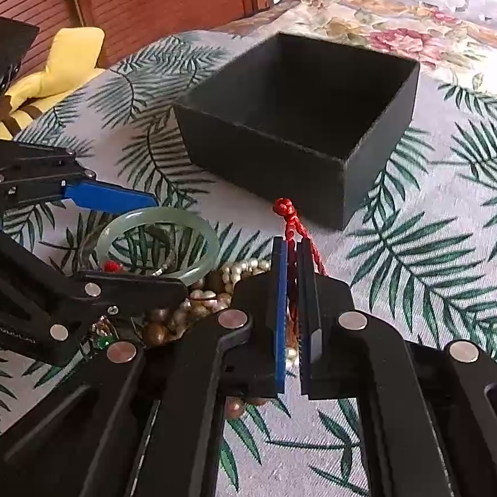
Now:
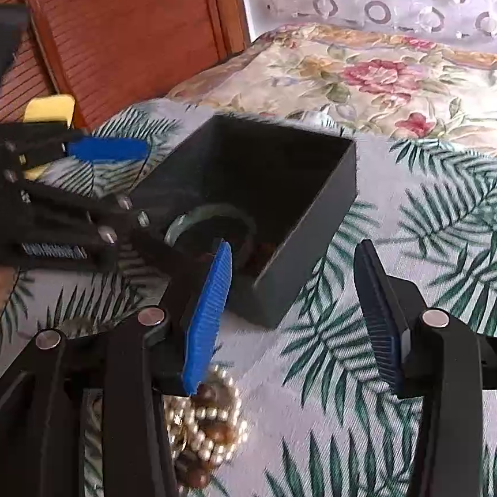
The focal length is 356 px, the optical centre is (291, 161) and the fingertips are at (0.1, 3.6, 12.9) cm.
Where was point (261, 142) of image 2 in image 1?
[326, 60]
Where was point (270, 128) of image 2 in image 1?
[337, 46]
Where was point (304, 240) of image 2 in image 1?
[376, 143]
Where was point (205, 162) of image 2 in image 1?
[265, 76]
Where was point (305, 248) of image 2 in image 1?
[376, 153]
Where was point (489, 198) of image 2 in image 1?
out of view
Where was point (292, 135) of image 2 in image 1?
[360, 56]
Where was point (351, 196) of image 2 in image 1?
[407, 120]
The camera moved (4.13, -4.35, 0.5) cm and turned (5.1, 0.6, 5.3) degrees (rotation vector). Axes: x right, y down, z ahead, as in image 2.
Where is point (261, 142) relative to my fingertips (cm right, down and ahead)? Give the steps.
Same point in image 1: (326, 60)
Lens distortion: small
With the camera's turn undone = (326, 60) rotated by (-5.1, -0.6, -5.3) degrees = (314, 91)
Disparity in x = 314 - 261 = 53 px
Pixels from centre = 314 - 291 = 23 px
Depth = (focal length * move right - pixels from centre * move ahead) / disparity = (356 * 4.13 - 23 * 0.5) / 53 = (1470.28 - 11.5) / 53 = 1458.78 / 53 = 27.5 cm
Right of the camera = (x - centre x) * depth / focal length = (261 - 291) * 27.5 / 356 = -2.3 cm
Down from the camera = (y - centre y) * depth / focal length = (142 - 161) * 27.5 / 356 = -1.5 cm
From the fingertips = (right, down, depth) - fingertips = (-2.3, -1.5, 27.5) - (0.1, 3.6, 12.9) = (-2.4, -5.1, 14.6) cm
Would closing now pinch that exact spot? no
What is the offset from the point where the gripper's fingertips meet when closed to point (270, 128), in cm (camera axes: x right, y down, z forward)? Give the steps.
Same point in image 1: (337, 46)
Lens distortion: small
With the camera's turn undone = (337, 46) rotated by (-5.1, -0.6, -5.3) degrees = (323, 77)
Disparity in x = 323 - 270 = 53 px
Pixels from centre = 323 - 291 = 32 px
Depth = (focal length * move right - pixels from centre * move ahead) / disparity = (356 * 4.13 - 32 * 0.5) / 53 = (1470.28 - 16) / 53 = 1454.28 / 53 = 27.4 cm
Right of the camera = (x - centre x) * depth / focal length = (270 - 291) * 27.4 / 356 = -1.6 cm
Down from the camera = (y - centre y) * depth / focal length = (128 - 161) * 27.4 / 356 = -2.5 cm
From the fingertips = (right, down, depth) - fingertips = (-1.6, -2.5, 27.4) - (0.1, 3.6, 12.9) = (-1.7, -6.1, 14.5) cm
Would closing now pinch that exact spot? no
